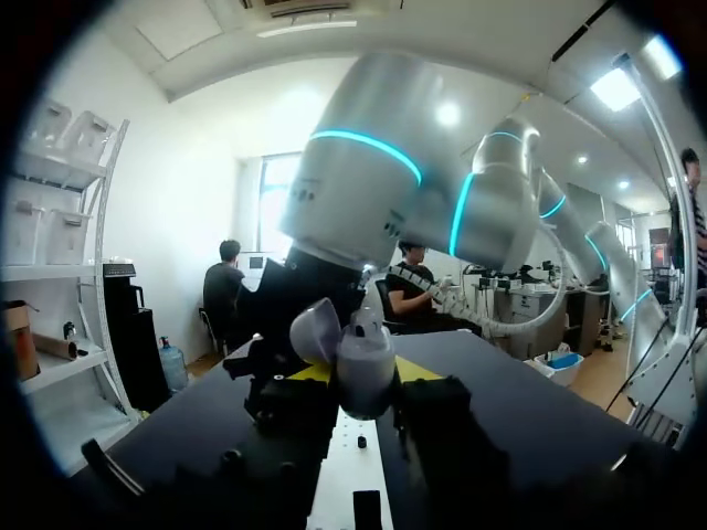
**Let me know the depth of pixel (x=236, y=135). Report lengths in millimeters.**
2108 mm

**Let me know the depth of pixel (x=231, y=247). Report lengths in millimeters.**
1884 mm

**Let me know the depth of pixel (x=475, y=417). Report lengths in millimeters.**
249 mm

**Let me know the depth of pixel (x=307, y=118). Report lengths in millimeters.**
2088 mm

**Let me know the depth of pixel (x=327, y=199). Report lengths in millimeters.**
138 mm

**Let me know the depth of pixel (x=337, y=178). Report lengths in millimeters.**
137 mm

